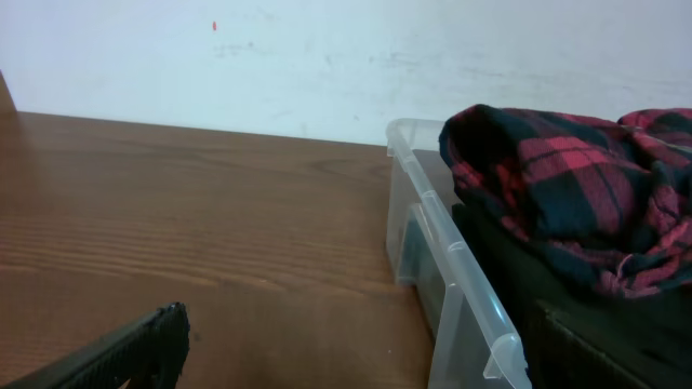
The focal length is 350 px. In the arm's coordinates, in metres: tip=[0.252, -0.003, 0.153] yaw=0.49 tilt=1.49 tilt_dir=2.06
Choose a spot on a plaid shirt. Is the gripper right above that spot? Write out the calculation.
Plaid shirt: pixel (562, 184)
Spot straight below the gripper: below the picture
Error right in the picture ≈ 0.119 m
Error up in the picture ≈ 0.103 m
Picture right, in the arm's axes = (cos(yaw), sin(yaw)) = (cos(0.49), sin(0.49)) = (0.882, 0.471)
Picture up, in the arm's axes = (-sin(yaw), cos(yaw)) = (-0.471, 0.882)
Move = error right * picture right + error up * picture up = 0.119 * (0.882, 0.471) + 0.103 * (-0.471, 0.882) = (0.056, 0.147) m
New position = tip + move = (0.252, -0.003) + (0.056, 0.147) = (0.308, 0.144) m
Distance to move = sqrt(0.056^2 + 0.147^2) = 0.157 m
Lined up (within 0.02 m)? 0.157 >= 0.02, so no
